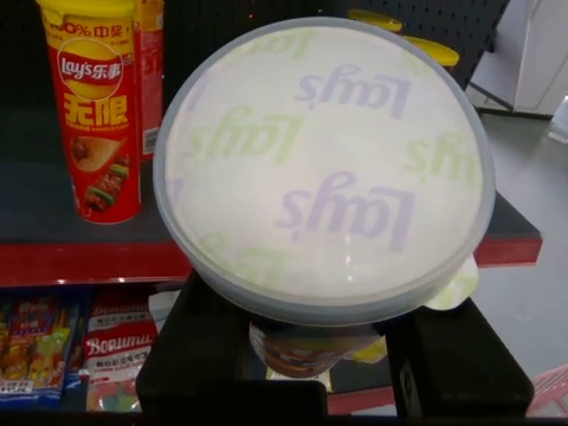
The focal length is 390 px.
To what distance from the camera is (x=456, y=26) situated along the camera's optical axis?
0.666m

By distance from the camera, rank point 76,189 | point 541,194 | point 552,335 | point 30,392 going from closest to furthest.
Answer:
point 76,189 → point 30,392 → point 552,335 → point 541,194

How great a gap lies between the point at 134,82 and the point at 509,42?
31.51 inches

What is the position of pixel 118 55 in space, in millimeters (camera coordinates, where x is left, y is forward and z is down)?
(132, 307, -126)

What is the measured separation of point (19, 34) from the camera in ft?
1.691

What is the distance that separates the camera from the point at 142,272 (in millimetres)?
394

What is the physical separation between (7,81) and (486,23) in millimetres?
771

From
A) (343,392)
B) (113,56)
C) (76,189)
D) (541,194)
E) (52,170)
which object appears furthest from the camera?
(541,194)

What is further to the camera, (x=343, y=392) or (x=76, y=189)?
(x=343, y=392)

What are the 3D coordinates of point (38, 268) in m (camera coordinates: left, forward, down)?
(0.234, 0.365, 0.053)

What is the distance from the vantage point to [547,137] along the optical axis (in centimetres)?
345.2

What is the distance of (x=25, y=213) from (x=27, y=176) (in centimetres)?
7.1

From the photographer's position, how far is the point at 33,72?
546mm

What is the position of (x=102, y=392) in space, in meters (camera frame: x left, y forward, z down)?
(0.306, 0.648, 0.303)

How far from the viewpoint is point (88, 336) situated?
702 millimetres

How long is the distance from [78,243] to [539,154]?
3675 mm

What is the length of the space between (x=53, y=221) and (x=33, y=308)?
438mm

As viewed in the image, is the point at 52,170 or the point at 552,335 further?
the point at 552,335

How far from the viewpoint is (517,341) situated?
1.665 metres

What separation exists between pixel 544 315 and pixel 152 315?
1850 mm

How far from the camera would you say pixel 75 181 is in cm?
37.0

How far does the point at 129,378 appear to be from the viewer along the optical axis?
662 millimetres

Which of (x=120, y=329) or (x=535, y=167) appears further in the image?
(x=535, y=167)
